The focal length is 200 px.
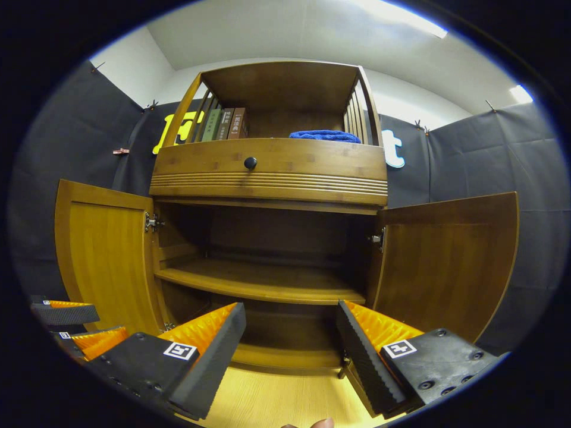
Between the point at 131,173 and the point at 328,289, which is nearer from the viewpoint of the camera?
the point at 328,289

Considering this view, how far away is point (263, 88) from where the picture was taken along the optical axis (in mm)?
617

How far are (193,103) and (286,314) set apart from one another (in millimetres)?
1381

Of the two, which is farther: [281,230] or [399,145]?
[399,145]

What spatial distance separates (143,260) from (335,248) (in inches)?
26.67

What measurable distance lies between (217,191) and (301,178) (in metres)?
0.174

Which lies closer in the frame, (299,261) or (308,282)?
(308,282)

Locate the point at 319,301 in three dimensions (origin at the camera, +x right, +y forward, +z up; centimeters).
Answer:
(7.4, 37.8, -21.8)

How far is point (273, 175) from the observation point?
0.371m

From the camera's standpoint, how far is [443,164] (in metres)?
0.862

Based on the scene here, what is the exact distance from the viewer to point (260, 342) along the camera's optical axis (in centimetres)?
54.5

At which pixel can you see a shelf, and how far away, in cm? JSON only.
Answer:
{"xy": [258, 282], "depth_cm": 47.4}

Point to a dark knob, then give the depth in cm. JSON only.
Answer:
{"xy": [250, 162], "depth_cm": 35.8}

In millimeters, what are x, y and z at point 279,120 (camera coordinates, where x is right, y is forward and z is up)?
(-29, 808, 504)

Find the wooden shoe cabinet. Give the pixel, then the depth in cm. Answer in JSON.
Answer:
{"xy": [270, 178], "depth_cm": 37.1}

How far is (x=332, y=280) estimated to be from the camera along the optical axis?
526mm

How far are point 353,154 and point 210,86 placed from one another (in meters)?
0.666

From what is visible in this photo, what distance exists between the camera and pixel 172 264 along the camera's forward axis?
495 millimetres

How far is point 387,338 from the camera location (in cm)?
7.2

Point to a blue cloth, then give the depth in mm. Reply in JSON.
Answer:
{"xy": [323, 136], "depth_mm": 471}

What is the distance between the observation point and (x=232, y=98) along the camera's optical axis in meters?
0.679
